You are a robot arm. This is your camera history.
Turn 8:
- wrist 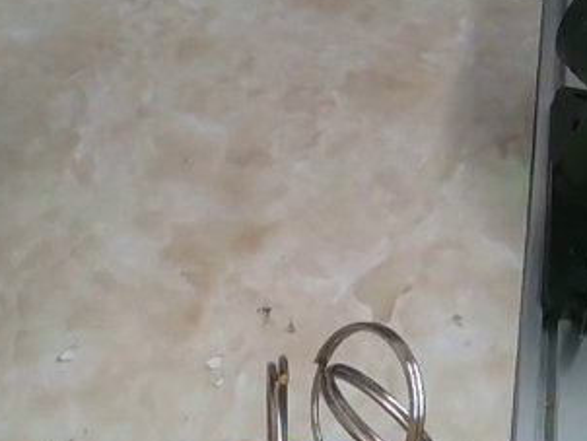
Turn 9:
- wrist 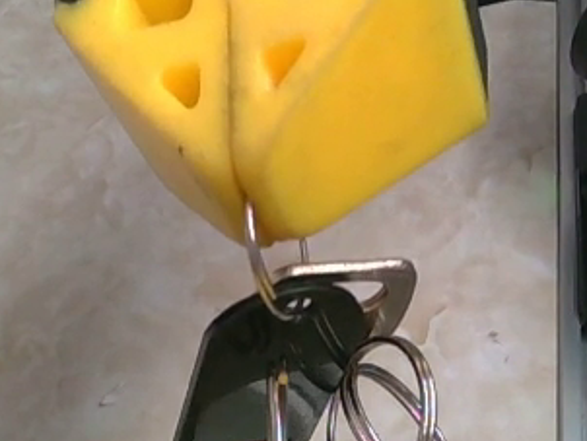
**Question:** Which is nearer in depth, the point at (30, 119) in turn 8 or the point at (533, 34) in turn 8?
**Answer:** The point at (30, 119) in turn 8

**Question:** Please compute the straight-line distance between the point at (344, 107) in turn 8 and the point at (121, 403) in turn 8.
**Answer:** 25.7 centimetres

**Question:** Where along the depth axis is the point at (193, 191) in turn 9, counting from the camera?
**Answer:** 9.2 centimetres

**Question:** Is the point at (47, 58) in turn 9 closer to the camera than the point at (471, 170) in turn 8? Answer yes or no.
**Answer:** No

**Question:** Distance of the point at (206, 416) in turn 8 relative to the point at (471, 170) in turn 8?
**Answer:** 23.2 centimetres

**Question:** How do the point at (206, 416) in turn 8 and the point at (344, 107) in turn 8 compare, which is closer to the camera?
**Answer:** The point at (206, 416) in turn 8

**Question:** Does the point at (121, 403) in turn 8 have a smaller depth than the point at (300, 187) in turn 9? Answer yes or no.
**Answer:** No

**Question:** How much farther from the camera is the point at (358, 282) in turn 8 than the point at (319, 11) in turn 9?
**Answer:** 33.3 centimetres

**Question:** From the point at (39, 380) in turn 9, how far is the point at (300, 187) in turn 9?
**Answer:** 34.4 centimetres

